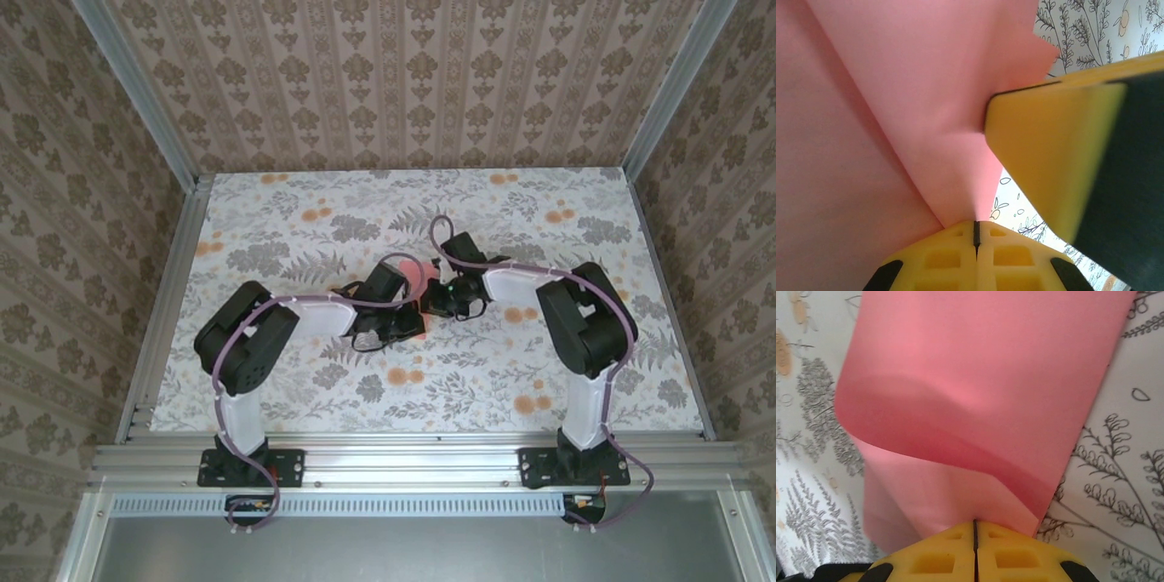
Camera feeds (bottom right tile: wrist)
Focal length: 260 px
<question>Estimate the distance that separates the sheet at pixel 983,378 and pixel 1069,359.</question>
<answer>My estimate is 2.6cm.</answer>
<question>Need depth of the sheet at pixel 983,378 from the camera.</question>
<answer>Looks like 8.0cm.</answer>
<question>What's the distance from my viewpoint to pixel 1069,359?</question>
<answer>Estimated at 6.6cm.</answer>
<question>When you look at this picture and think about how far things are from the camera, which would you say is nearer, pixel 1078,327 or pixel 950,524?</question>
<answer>Pixel 1078,327 is the nearer one.</answer>
